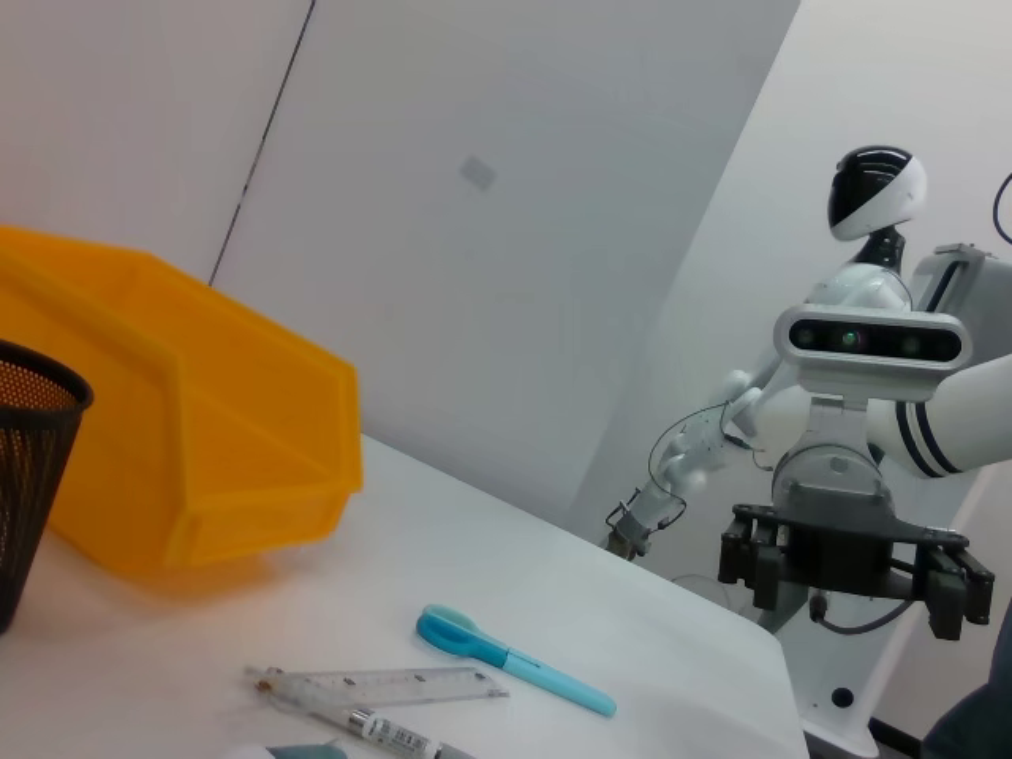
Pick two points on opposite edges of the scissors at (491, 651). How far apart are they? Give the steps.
Actual span ≈ 12.3 cm
Opposite edges: (420, 616), (613, 713)
Span in the image = √((613 − 420)² + (713 − 616)²) = 216 px
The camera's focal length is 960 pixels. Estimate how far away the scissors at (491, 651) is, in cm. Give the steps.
Distance = focal length × actual span / span in the image = 960 × 12.3 / 216 = 54.7 cm
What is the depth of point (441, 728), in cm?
46.5
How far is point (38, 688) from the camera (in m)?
0.378
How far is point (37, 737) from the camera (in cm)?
35.2
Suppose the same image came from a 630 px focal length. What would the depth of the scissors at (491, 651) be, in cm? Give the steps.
Distance = focal length × actual span / span in the image = 630 × 12.3 / 216 = 35.9 cm
